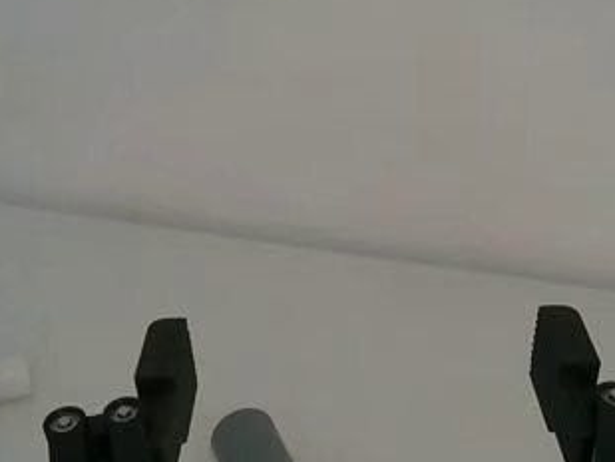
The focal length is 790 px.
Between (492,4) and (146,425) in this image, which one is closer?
(146,425)

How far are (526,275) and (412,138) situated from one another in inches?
4.22

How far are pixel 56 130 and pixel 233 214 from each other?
119 mm

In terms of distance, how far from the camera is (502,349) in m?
0.396

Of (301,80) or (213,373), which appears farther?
(301,80)

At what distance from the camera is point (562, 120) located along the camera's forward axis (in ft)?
1.341

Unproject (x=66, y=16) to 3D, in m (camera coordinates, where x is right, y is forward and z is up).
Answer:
(-0.134, 0.445, 0.119)

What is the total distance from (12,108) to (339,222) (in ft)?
0.688

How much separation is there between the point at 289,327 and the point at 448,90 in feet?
0.494

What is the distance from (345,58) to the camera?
41.9 cm

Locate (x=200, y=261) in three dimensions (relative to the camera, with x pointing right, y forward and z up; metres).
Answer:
(-0.062, 0.453, -0.018)

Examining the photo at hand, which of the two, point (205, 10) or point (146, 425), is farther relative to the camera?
point (205, 10)

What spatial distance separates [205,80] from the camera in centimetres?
44.4

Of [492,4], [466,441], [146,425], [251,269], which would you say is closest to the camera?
[146,425]

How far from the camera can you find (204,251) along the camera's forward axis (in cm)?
46.1

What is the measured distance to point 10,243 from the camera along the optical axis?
1.521 ft

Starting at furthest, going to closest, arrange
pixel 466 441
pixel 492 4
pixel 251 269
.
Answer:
1. pixel 251 269
2. pixel 492 4
3. pixel 466 441

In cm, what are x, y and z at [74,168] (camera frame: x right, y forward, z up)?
(-14.4, 49.2, 3.9)

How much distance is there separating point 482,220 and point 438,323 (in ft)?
0.238

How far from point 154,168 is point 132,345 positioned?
13.0 centimetres

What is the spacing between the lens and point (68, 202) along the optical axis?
502mm

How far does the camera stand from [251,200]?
0.475 m

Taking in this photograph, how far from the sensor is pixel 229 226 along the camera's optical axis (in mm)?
485
